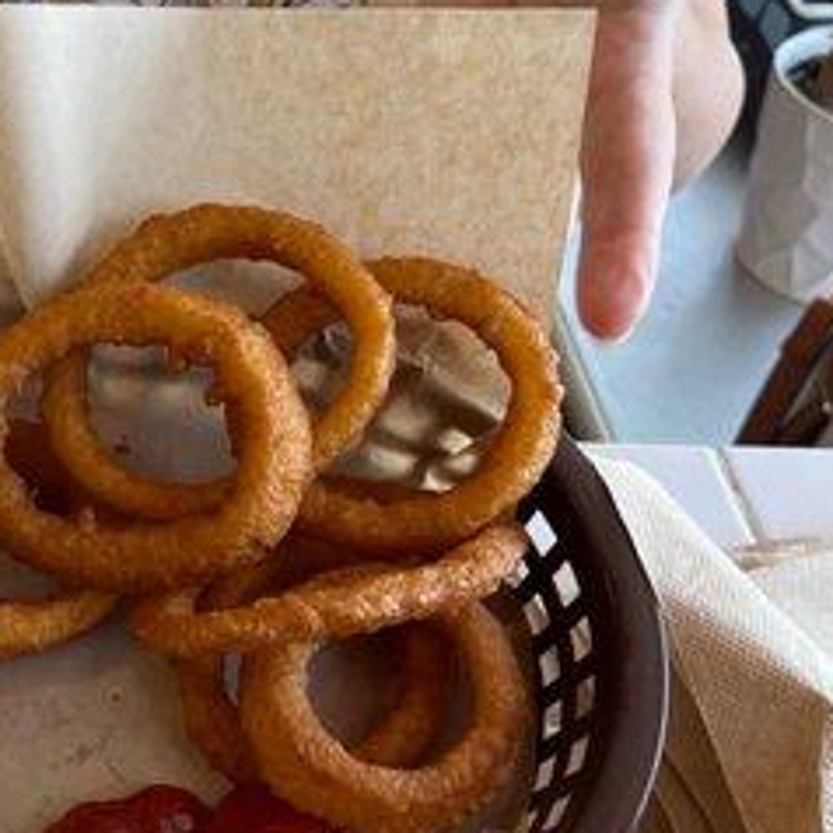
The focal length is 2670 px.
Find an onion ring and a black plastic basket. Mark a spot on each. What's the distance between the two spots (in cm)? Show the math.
Onion ring: at (330, 600), depth: about 51.0 cm
Black plastic basket: at (586, 684), depth: about 51.8 cm
Difference in the image plane: about 5.3 cm
Depth difference = 51.8 - 51.0 = 0.8 cm
Total distance = sqrt(difference in the image plane^2 + depth difference^2) = sqrt(5.3^2 + 0.8^2) = 5.4 cm
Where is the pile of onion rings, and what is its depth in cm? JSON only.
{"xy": [253, 519], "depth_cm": 52.0}
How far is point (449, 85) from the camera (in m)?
0.53
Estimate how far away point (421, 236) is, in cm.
54.7
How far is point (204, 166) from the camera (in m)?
0.55
